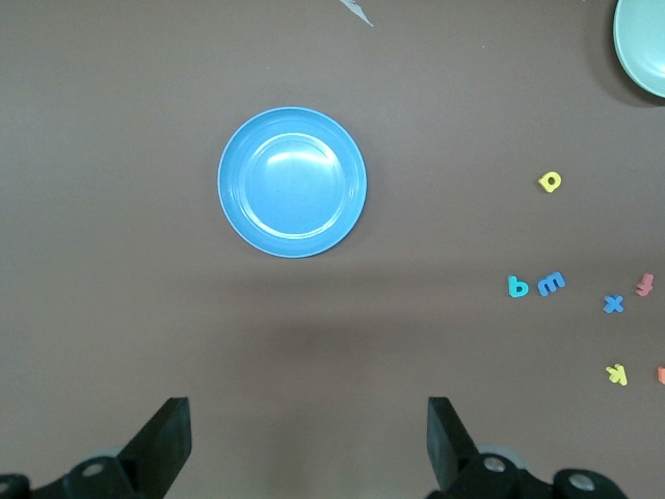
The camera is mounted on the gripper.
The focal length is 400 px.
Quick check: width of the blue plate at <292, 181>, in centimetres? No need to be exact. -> 20
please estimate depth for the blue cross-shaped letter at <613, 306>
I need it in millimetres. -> 585
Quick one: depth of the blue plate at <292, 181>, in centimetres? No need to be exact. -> 55
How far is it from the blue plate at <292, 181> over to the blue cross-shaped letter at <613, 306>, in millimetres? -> 499
